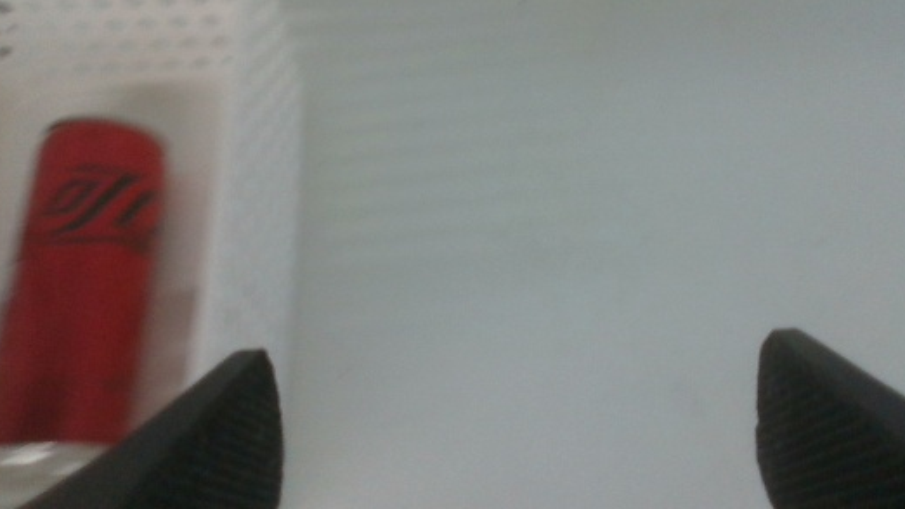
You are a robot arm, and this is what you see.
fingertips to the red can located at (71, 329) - 9 in
